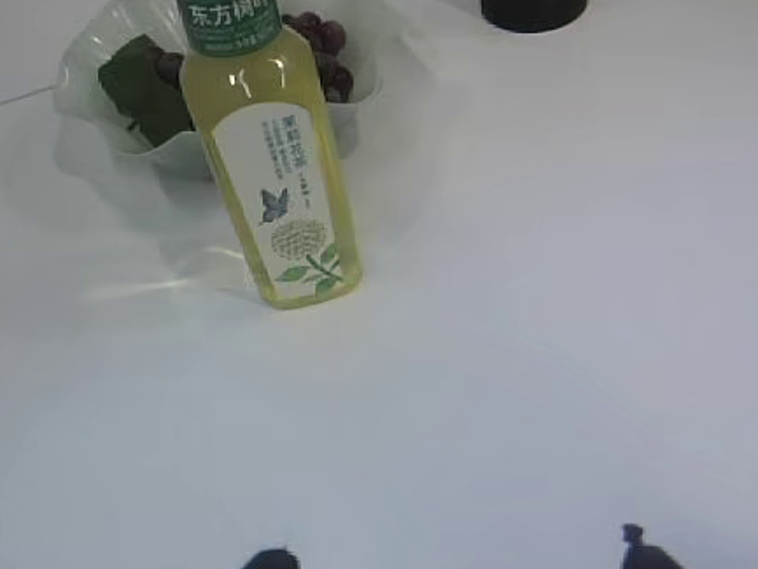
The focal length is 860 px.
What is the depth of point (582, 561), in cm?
36.6
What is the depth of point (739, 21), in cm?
60.7
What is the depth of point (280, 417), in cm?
43.2
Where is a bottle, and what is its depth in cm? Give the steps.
Position in the image: (251, 77)
Opposite edges: (208, 157), (330, 125)
Size in pixels = √((330 - 208)² + (157 - 125)²) = 126 px
Real size ≈ 5.8 cm
Depth = focal length × real size / size in pixels = 860 × 5.8 / 126 = 39.6 cm
